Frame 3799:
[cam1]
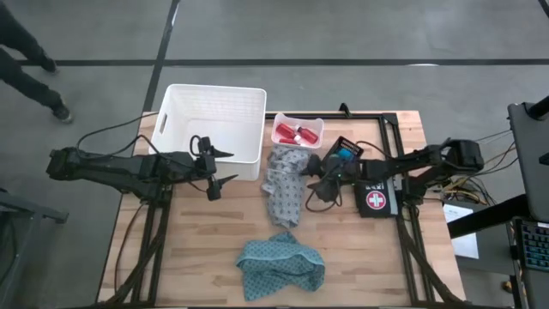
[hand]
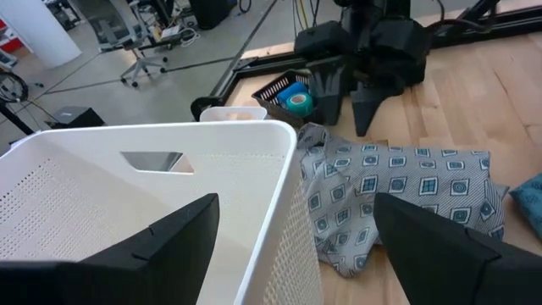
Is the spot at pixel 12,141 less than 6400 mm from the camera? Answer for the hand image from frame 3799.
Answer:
Yes.
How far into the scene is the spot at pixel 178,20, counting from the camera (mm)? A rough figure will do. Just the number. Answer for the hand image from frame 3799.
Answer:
4392
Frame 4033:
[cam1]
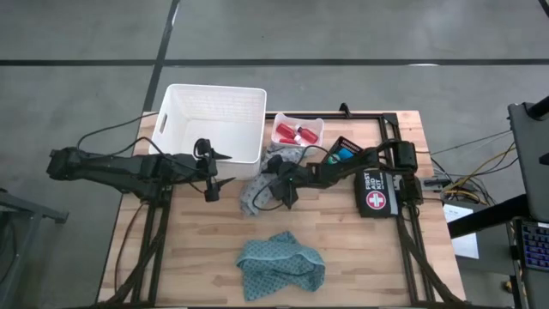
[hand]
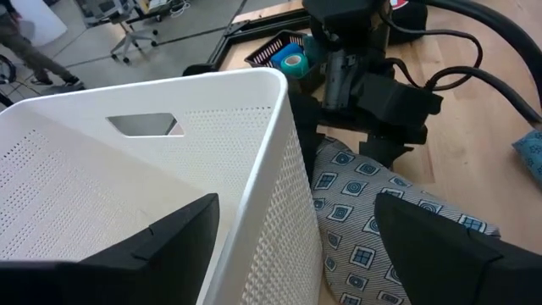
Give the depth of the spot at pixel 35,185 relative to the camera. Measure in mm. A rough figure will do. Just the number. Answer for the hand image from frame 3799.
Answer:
275
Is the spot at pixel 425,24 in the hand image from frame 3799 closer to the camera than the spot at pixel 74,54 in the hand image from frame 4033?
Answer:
Yes.
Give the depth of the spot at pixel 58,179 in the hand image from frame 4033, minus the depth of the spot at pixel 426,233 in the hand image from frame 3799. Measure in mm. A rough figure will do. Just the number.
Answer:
213
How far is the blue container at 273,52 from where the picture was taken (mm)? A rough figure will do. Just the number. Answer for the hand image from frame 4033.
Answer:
554
